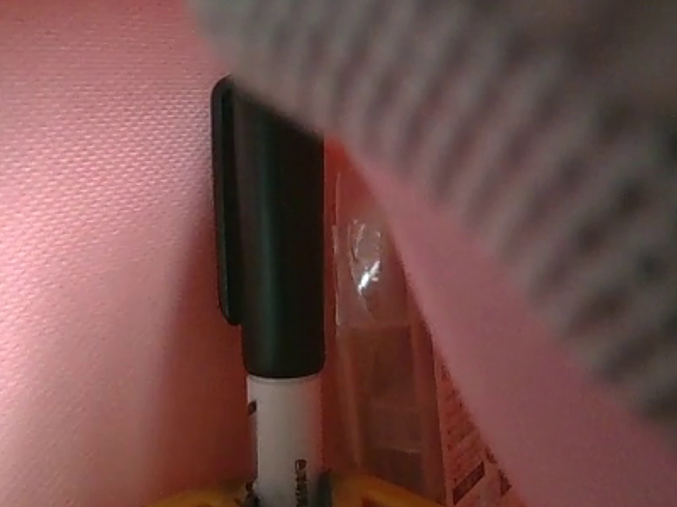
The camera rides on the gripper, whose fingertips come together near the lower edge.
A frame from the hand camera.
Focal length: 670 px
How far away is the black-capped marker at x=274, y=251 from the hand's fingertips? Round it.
4cm

